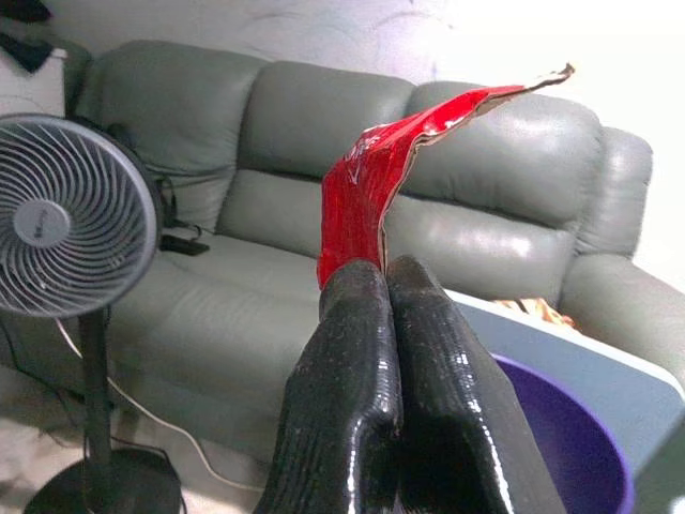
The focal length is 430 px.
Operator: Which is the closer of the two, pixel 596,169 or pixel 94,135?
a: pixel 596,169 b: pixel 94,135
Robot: b
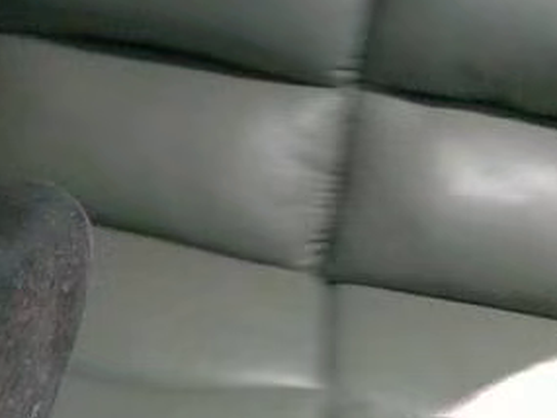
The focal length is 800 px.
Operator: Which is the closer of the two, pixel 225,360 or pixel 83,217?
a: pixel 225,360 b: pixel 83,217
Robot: b
